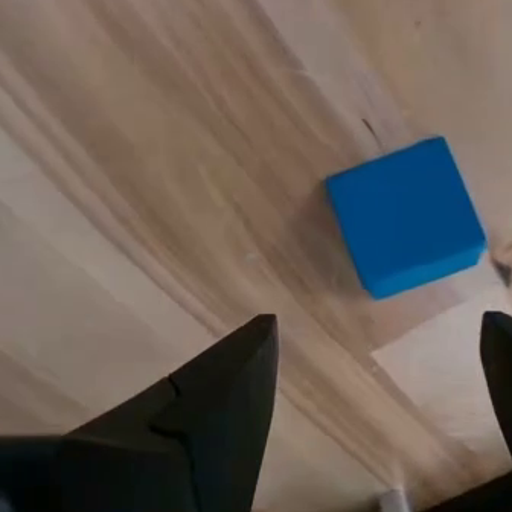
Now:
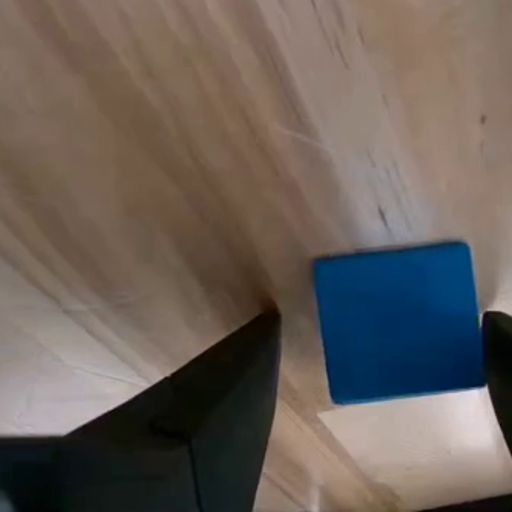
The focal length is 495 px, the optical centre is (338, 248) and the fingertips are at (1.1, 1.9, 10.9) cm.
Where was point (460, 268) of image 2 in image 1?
[443, 161]
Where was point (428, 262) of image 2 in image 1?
[416, 161]
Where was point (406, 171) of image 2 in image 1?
[374, 81]
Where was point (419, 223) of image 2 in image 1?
[397, 126]
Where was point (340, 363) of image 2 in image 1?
[369, 264]
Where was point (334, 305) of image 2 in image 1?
[352, 217]
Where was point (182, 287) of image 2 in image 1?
[229, 227]
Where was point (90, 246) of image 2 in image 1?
[156, 200]
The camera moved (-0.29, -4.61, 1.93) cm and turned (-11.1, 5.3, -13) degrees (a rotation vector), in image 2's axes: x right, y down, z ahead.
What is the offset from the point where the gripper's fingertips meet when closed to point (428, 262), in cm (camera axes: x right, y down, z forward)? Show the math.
In image 1: (416, 161)
Lens distortion: small
Without the rotation = (416, 161) rotated by (11.1, -5.3, 13) degrees = (402, 76)
Disparity in y = 76 - 262 = -186 px
Pixels from centre = 76 - 248 = -172 px
Depth = (focal length * move down - pixels from centre * move ahead) / disparity = (495 * (-4.61) - (-172) * 1.93) / (-186) = (-2281.95 - (-331.96)) / (-186) = -1949.99 / (-186) = 10.5 cm
Right of the camera = (x - centre x) * depth / focal length = (428 - 338) * 10.5 / 495 = 1.9 cm
Down from the camera = (y - centre y) * depth / focal length = (262 - 248) * 10.5 / 495 = 0.3 cm
Offset = (right, down, depth) - fingertips = (1.9, 0.3, 10.5) - (1.1, 1.9, 10.9) = (0.8, -1.6, -0.4) cm
Would closing now pinch that exact spot? maybe
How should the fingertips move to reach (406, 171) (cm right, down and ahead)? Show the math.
In image 1: (374, 81)
Lens distortion: small
Without the rotation = (374, 81) rotated by (11.1, -5.3, 13) degrees = (381, -24)
Disparity in y = -24 - 171 = -195 px
Pixels from centre = -24 - 248 = -272 px
Depth = (focal length * move down - pixels from centre * move ahead) / disparity = (495 * (-4.61) - (-272) * 1.93) / (-195) = (-2281.95 - (-524.96)) / (-195) = -1756.99 / (-195) = 9.0 cm
Right of the camera = (x - centre x) * depth / focal length = (406 - 338) * 9.0 / 495 = 1.2 cm
Down from the camera = (y - centre y) * depth / focal length = (171 - 248) * 9.0 / 495 = -1.4 cm
Offset = (right, down, depth) - fingertips = (1.2, -1.4, 9.0) - (1.1, 1.9, 10.9) = (0.1, -3.3, -1.9) cm
Would closing now pinch that exact spot? no
